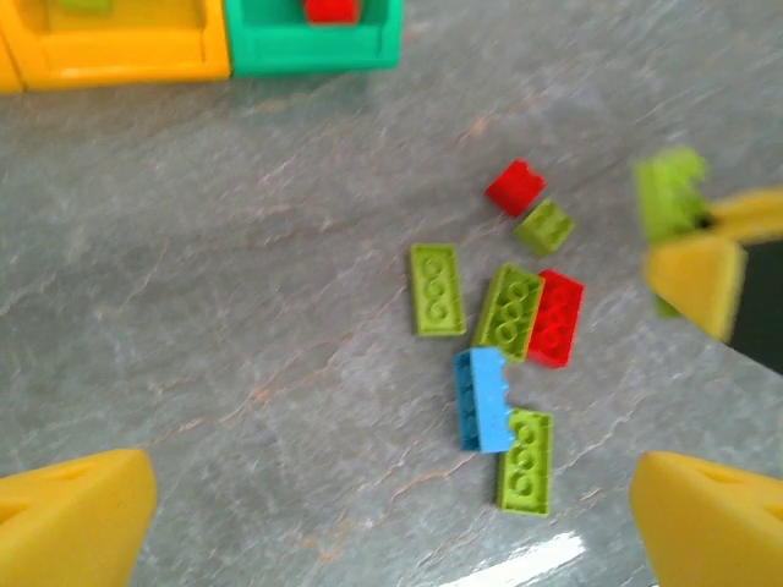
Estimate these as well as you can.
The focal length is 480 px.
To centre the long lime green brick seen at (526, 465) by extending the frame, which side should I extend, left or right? Right
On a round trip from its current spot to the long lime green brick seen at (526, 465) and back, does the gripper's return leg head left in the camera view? Yes
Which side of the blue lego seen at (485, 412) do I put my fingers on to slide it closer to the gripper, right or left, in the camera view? Right
